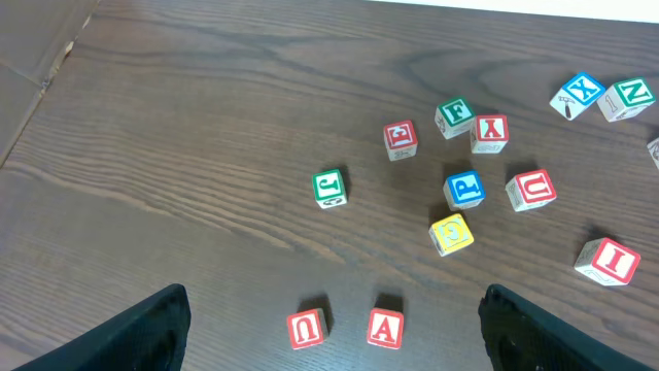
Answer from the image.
Straight-line range from the fingertips to the cube near (582, 91): 38 cm.
The approach depth from the fingertips to the picture block near (402, 142) is about 27 cm.
To bring the tool in line with the picture block near (402, 142), nudge it right.
